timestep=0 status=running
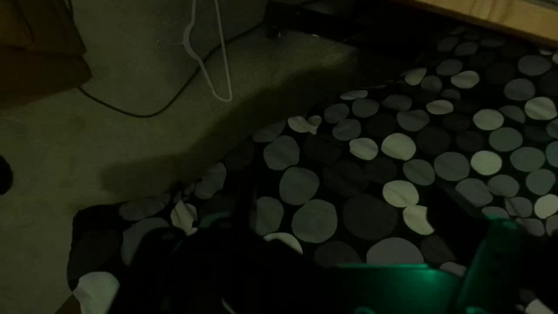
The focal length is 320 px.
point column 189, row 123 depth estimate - 1.16 m
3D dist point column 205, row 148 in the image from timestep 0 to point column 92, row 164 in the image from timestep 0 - 0.43 m
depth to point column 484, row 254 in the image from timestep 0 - 0.09 m
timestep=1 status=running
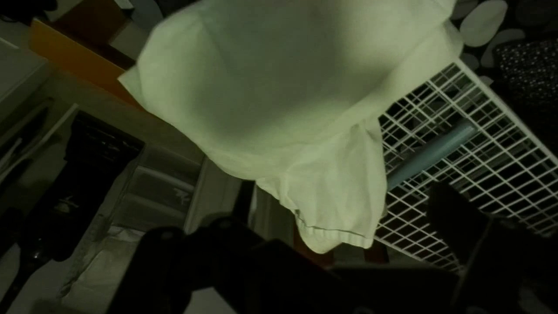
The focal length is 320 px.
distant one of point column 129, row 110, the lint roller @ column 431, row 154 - point column 129, row 110
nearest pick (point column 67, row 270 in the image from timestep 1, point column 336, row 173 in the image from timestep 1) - point column 336, row 173 in the image from timestep 1
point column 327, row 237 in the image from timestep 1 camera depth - 0.39 m
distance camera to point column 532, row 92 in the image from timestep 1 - 0.62 m
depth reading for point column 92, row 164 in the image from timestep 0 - 1.20 m
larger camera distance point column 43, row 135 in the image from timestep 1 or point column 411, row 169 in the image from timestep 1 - point column 43, row 135 in the image from timestep 1
